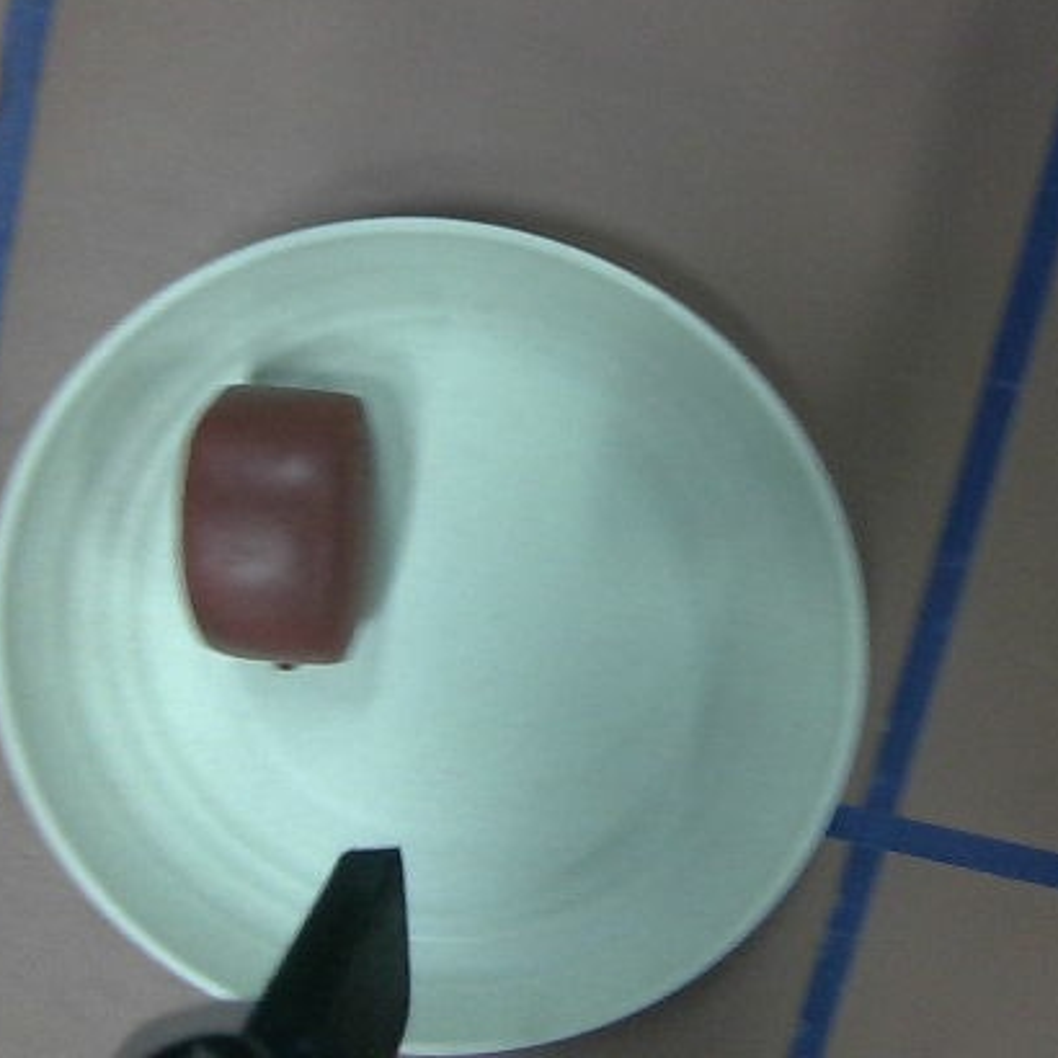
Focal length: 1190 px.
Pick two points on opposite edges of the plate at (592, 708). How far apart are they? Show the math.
Real size ≈ 20.0 cm
Opposite edges: (1, 504), (849, 756)
Size in the image = √((849 − 1)² + (756 − 504)²) = 885 px
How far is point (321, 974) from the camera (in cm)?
11.7
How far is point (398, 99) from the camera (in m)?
0.28
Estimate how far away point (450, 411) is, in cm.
28.8
